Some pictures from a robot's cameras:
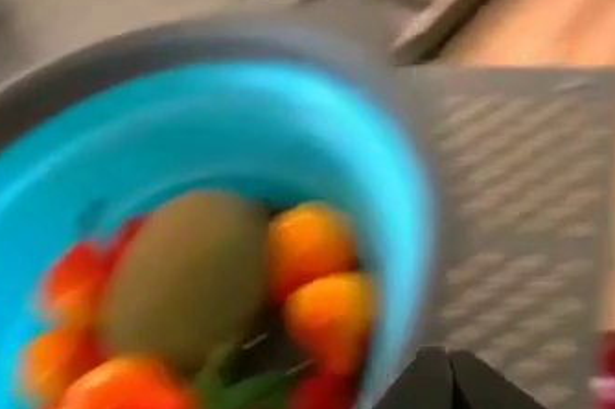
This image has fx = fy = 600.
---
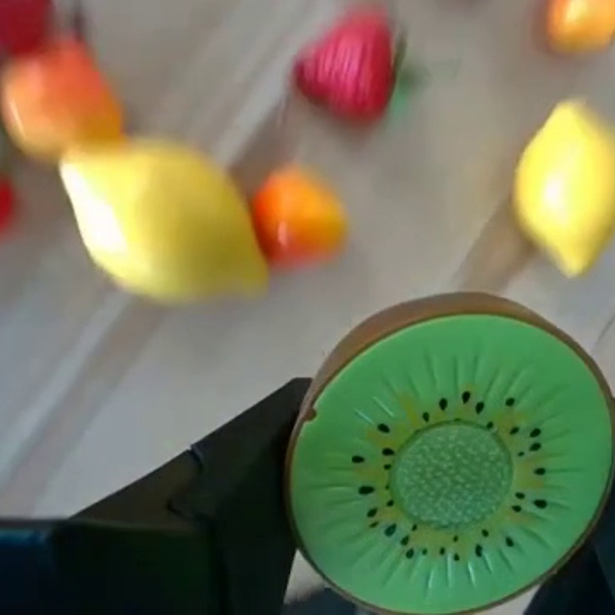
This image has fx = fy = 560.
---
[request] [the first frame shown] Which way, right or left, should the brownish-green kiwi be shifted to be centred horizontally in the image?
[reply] right
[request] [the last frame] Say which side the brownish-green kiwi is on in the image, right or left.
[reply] right
